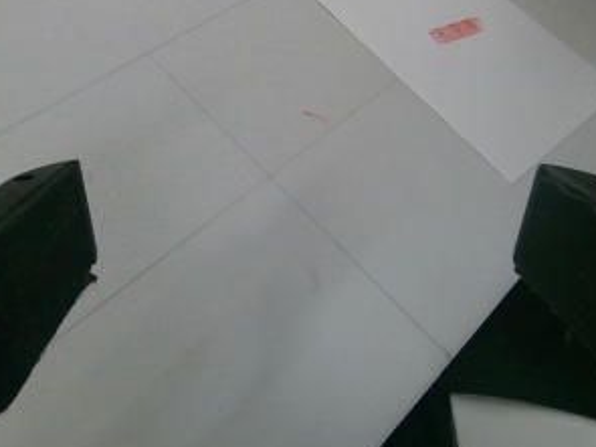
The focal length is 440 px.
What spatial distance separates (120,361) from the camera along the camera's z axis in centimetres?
15.5

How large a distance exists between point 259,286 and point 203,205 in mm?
43

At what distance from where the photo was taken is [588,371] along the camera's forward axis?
8.04 inches

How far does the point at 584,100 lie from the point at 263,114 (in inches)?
7.11

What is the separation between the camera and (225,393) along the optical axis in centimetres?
15.7

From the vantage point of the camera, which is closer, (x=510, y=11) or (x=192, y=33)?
(x=192, y=33)

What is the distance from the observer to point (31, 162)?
0.591 feet

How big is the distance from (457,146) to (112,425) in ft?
0.64

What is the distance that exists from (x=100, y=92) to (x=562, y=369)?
24.9cm

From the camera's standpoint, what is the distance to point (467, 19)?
0.26m

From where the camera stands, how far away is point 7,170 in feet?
0.58

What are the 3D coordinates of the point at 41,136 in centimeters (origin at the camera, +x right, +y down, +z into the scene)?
(-11.4, -3.8, 18.6)

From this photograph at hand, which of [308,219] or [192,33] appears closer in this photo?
[308,219]

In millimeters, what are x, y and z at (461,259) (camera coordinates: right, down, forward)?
(71, 16, 196)

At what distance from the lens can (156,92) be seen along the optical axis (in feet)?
0.68

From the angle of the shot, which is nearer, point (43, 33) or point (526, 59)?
point (43, 33)

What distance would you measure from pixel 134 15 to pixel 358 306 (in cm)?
18.6

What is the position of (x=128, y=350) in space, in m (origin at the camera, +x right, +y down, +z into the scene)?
(-0.062, 0.047, 0.157)

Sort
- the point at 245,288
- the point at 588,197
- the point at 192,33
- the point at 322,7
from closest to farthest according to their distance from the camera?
the point at 588,197 → the point at 245,288 → the point at 192,33 → the point at 322,7

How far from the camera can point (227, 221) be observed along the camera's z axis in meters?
0.18

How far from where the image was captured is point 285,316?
172 millimetres

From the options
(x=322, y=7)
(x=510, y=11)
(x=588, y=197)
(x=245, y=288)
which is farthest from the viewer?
(x=510, y=11)
